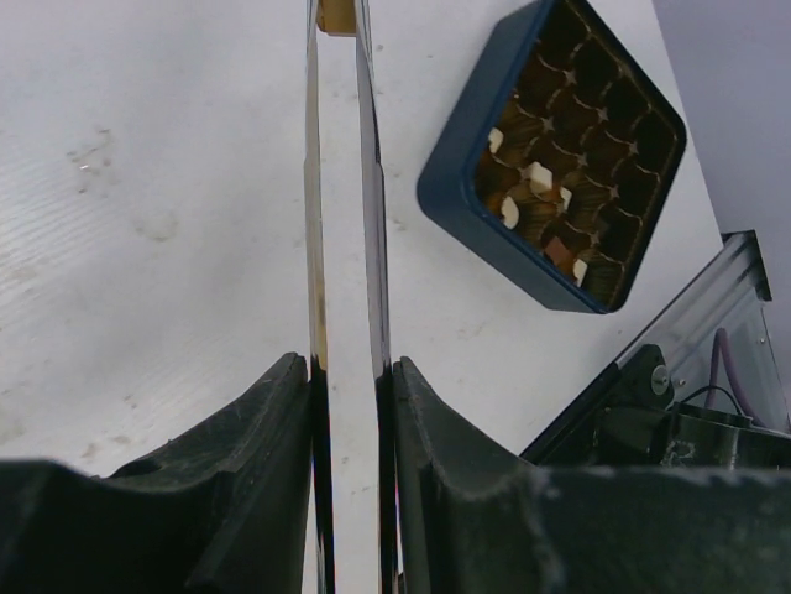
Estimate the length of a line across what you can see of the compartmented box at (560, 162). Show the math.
Real size ≈ 19.6 cm
Edges: (505, 274), (620, 44)
Apparent size = √((620 − 505)² + (274 − 44)²) = 257 px
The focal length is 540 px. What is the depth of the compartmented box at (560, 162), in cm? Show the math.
Depth = focal length × real size ÷ apparent size = 540 × 19.6 ÷ 257 = 41.2 cm
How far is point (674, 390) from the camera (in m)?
0.558
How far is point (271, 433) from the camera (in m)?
0.090
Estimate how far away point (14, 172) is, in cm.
27.2
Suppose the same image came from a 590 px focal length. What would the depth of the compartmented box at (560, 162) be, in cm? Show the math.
Depth = focal length × real size ÷ apparent size = 590 × 19.6 ÷ 257 = 45.0 cm
